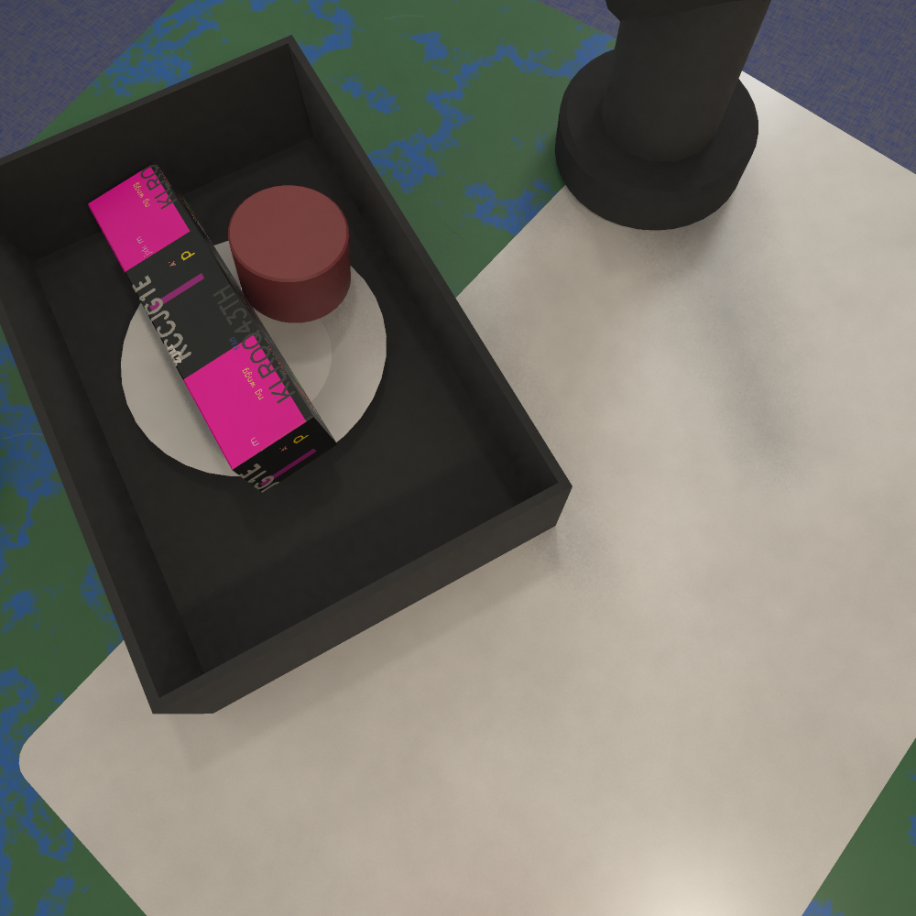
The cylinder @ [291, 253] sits 386 mm from the camera.
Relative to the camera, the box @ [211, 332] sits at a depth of 376 mm.
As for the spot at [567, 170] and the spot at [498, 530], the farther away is the spot at [567, 170].
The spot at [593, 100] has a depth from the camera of 454 mm.
